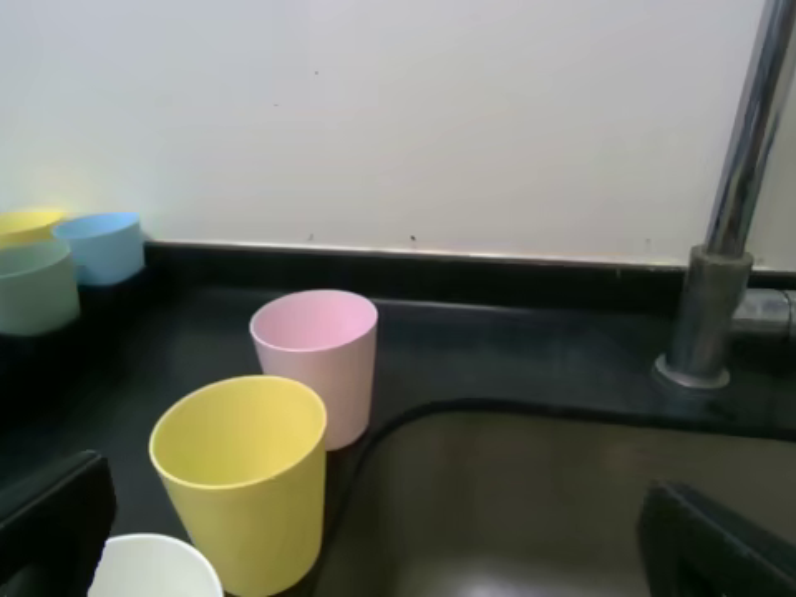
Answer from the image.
From the viewpoint of this photo, the pink cup at <314, 329> is 357 mm away.
The gap between the jaw tips and the faucet at <727, 309> is about 345 mm.
In the pointing direction, the distance still to close between the jaws and the yellow cup at <236, 440> is 140 mm.
The off-center distance of the pink cup at <314, 329> from the gripper centerline is 45 mm to the left.
The along-axis distance from the fingertips to the light green cup at <22, 276> works out to 290 mm.
Laterally, the light green cup at <22, 276> lies away from the gripper tips by 269 mm to the left.
